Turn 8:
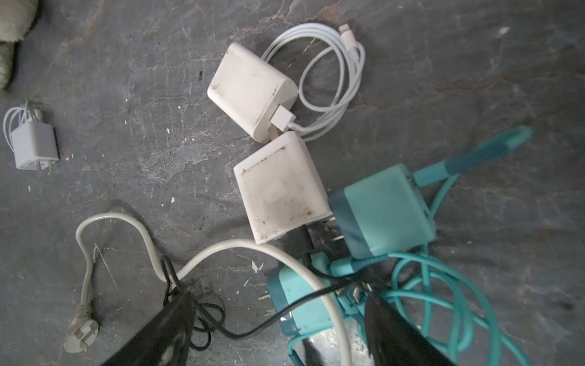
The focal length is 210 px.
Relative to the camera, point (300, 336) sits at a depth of 14.2 cm.
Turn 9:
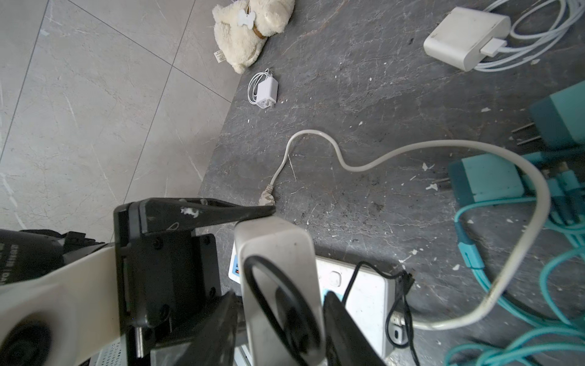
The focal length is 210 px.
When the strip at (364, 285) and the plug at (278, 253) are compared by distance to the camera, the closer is the plug.
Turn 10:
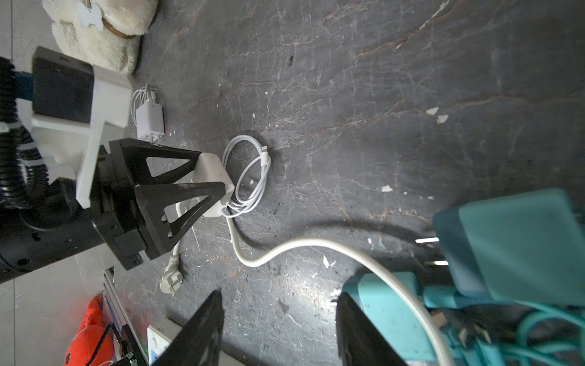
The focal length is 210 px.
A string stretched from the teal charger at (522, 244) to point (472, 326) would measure 4.9 cm.
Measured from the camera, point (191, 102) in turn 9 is 67.8 cm away.
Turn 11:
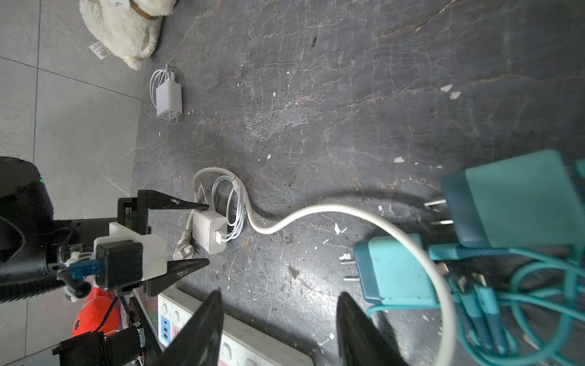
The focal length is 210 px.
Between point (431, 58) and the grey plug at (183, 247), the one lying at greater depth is the grey plug at (183, 247).
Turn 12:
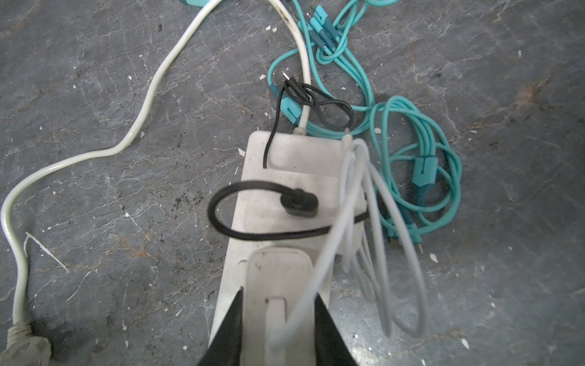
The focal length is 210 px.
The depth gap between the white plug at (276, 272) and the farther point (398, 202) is 8.2 cm.
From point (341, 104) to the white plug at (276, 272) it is 13.8 cm.
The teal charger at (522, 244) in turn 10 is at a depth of 8.6 cm.
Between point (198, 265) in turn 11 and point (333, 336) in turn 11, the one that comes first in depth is point (333, 336) in turn 11.
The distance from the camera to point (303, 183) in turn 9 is 37.1 cm.
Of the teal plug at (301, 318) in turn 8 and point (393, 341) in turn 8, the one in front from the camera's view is point (393, 341) in turn 8.
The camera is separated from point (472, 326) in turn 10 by 10.5 cm.
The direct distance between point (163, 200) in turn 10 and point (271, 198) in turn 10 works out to 9.7 cm.
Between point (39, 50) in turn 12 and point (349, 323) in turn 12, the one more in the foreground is point (349, 323) in turn 12.
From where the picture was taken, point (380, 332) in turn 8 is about 8.4 cm away.
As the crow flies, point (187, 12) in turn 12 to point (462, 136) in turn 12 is 30.5 cm.
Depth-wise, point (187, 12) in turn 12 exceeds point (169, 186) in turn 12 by 3.4 cm.
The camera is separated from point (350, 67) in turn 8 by 14.5 cm.
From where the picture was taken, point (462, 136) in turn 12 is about 17.2 cm away.
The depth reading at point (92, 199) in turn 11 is 59.0 cm.
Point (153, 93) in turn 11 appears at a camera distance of 47.5 cm.
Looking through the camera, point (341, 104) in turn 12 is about 16.7 cm away.
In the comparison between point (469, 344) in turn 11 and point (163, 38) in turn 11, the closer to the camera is point (469, 344) in turn 11.
